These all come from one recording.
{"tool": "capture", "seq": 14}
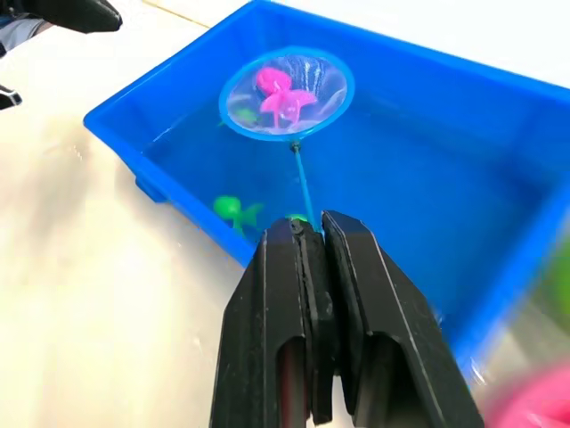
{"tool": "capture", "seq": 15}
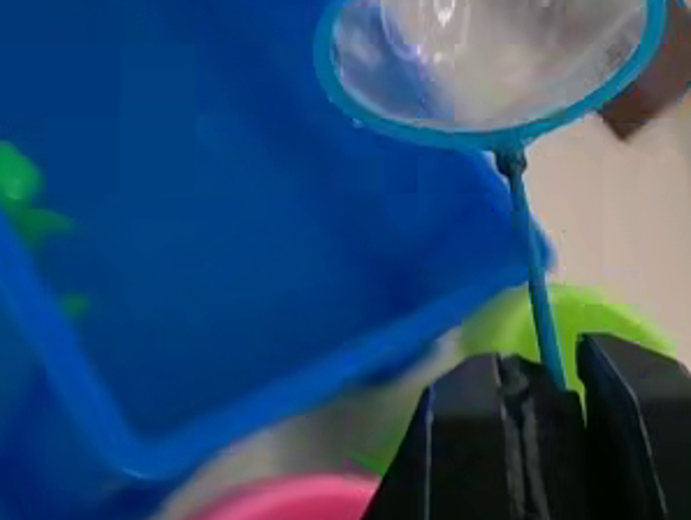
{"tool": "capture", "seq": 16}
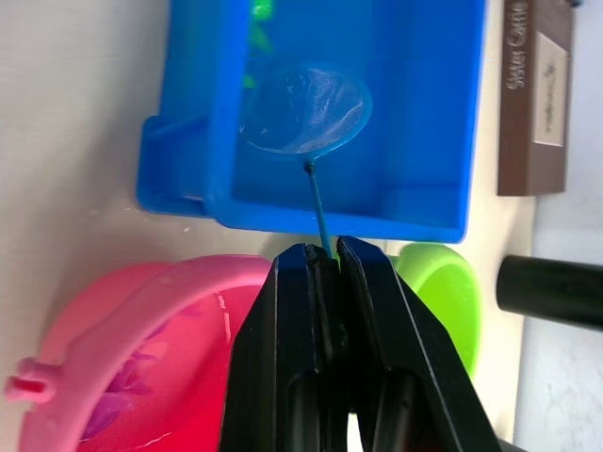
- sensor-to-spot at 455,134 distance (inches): 9.4
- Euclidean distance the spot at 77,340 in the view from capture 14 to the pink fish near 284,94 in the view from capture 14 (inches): 9.1
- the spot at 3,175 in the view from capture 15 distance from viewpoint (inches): 11.8
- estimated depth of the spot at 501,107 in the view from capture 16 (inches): 18.2
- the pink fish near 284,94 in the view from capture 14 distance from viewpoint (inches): 7.4
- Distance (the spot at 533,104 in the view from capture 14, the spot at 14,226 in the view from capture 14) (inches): 17.4
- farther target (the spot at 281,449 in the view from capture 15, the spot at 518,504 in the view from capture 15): spot at 281,449 in the view from capture 15
